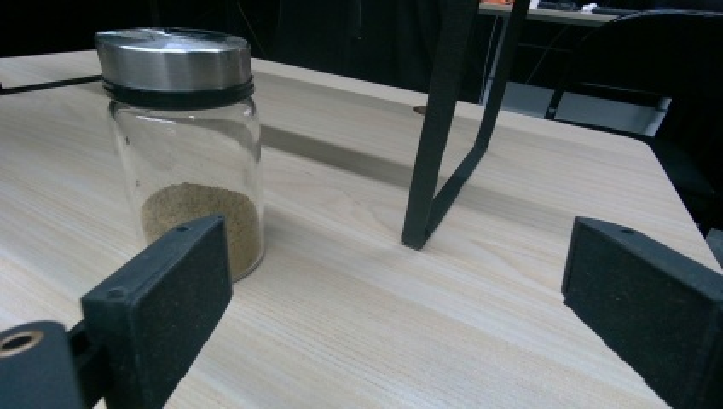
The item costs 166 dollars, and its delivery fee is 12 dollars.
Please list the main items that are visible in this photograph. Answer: Glass shaker, gripper jaws, black metal frame, wooden table
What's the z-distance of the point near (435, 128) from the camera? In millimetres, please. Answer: 112 millimeters
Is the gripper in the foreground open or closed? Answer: Open
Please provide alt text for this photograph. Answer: A glass shaker with a metal lid stands on a pale wooden table, seen between the dark jaws of a gripper.
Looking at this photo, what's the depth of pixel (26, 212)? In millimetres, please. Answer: 135 millimeters
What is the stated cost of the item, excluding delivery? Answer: 166 dollars
